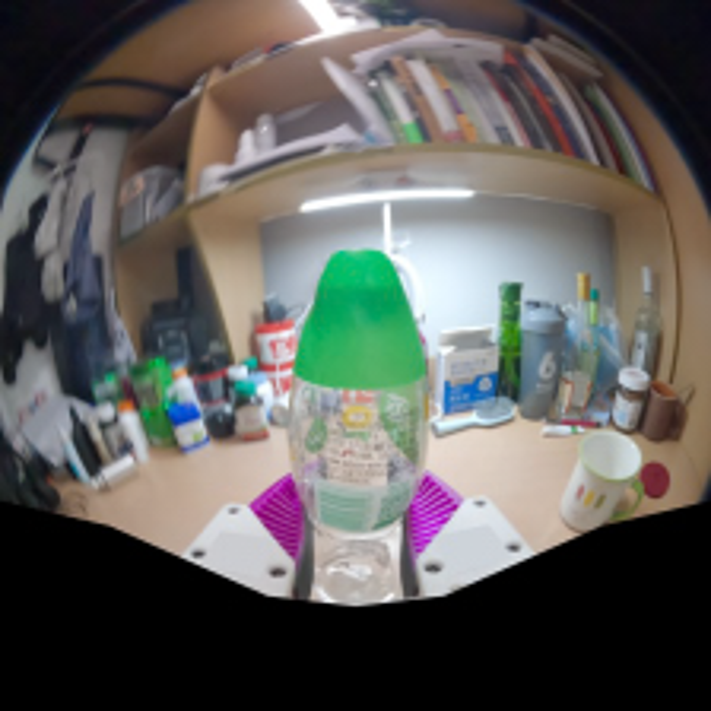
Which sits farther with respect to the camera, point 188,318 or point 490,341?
point 188,318

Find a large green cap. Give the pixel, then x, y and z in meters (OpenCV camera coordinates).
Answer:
[357, 318], at (0.000, -0.011, 0.083)

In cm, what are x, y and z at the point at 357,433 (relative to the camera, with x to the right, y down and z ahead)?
(0.0, 2.4, 8.4)

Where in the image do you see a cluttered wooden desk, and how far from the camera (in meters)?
(509,461), 0.345 meters

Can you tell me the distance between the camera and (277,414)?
51.8 cm

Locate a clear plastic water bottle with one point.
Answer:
(353, 430)

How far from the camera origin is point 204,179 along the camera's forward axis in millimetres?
373

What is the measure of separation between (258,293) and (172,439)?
1.363 ft

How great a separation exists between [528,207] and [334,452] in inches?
32.12

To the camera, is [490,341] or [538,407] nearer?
[538,407]

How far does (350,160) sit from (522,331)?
0.397 meters

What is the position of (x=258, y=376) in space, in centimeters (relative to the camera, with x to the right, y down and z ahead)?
(-20.6, 4.6, 56.5)

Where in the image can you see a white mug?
(604,484)

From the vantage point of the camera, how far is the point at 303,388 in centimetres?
9.0

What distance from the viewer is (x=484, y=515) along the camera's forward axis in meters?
0.081

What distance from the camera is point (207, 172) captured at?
0.367 meters

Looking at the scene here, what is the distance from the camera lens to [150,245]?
0.588 metres

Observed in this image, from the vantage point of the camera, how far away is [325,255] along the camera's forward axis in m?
0.747

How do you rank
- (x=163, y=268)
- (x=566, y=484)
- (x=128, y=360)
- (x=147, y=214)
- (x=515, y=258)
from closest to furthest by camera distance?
(x=566, y=484)
(x=147, y=214)
(x=128, y=360)
(x=515, y=258)
(x=163, y=268)

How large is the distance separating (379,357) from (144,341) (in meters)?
0.810

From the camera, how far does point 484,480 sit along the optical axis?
32.0 cm
